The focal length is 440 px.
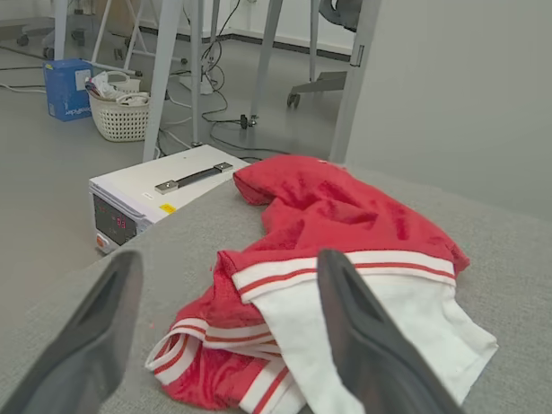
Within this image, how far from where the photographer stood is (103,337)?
0.07 metres

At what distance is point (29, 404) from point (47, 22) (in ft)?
10.37

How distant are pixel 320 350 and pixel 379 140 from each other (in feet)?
2.01

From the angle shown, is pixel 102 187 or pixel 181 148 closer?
pixel 102 187

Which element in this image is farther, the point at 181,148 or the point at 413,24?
the point at 181,148

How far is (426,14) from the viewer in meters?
0.69

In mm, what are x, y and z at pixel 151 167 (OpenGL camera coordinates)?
(-269, 86, -926)

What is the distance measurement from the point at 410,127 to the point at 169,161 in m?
0.50

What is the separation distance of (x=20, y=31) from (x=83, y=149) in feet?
5.74

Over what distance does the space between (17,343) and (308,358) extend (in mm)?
188

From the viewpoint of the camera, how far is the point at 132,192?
0.81 m

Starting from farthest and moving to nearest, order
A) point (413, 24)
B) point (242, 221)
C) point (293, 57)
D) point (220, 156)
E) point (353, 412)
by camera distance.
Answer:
point (293, 57) → point (220, 156) → point (413, 24) → point (242, 221) → point (353, 412)

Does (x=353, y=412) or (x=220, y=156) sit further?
(x=220, y=156)

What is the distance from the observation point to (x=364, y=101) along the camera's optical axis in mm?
786

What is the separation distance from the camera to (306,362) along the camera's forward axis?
0.23 m

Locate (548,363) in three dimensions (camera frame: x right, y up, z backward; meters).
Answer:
(0.169, -0.098, -0.287)

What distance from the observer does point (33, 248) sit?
3.074ft

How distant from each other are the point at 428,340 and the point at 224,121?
5.191 ft

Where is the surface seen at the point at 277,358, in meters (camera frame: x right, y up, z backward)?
(0.001, -0.086, -0.245)

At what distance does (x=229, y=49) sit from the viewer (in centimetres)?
311.7

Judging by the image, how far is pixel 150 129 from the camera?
1.18 metres

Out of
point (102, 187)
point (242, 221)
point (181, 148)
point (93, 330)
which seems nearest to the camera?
point (93, 330)

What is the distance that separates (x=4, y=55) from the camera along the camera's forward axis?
2390 millimetres
